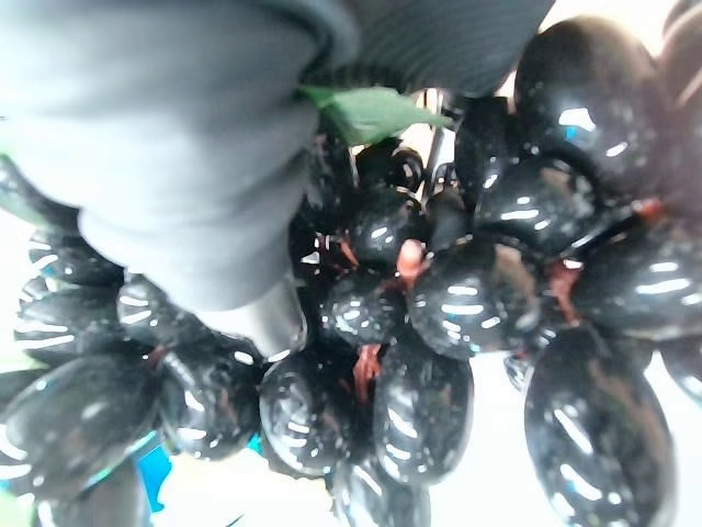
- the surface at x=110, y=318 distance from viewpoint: 89 millimeters.
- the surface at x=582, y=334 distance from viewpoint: 69 millimeters.
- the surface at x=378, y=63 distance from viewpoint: 62 millimeters.
